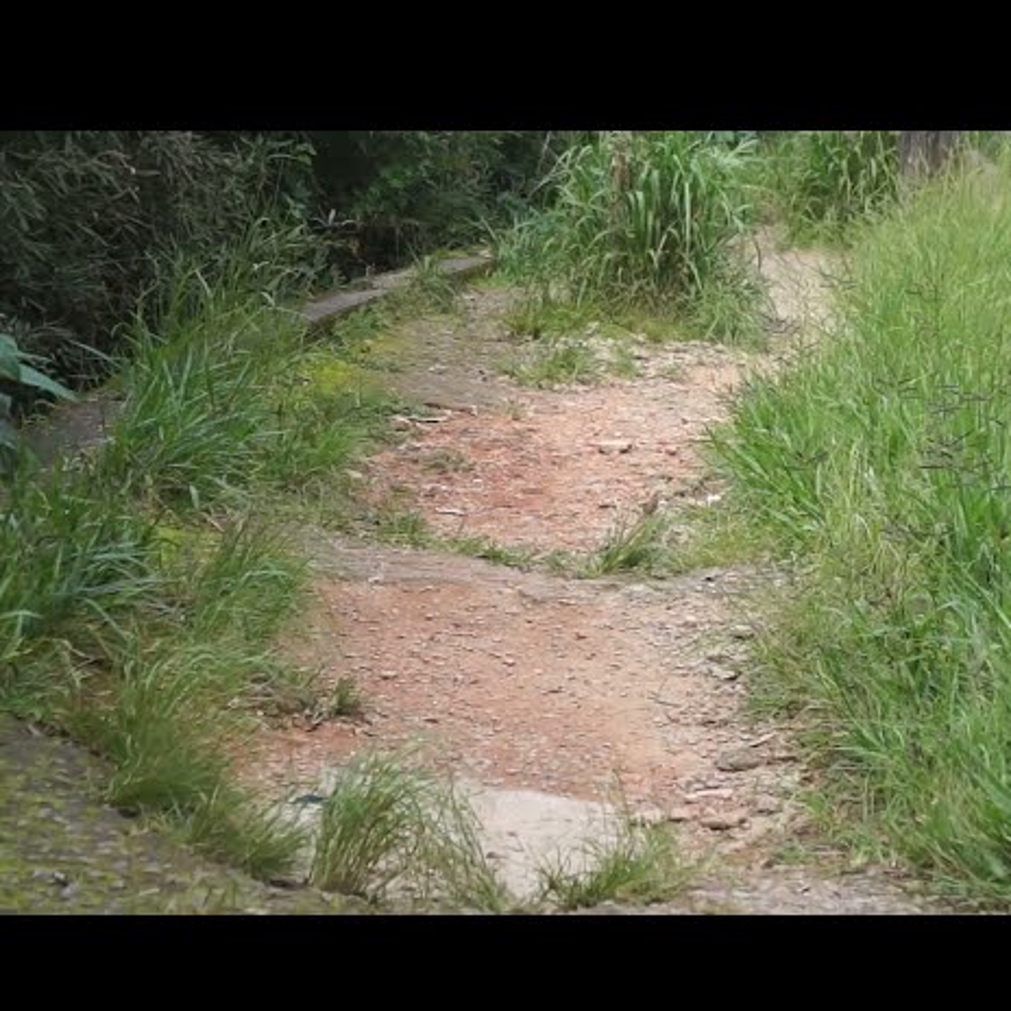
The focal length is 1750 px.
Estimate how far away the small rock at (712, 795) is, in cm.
406.6
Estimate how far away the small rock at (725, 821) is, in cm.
392.8
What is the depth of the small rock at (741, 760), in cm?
421.5
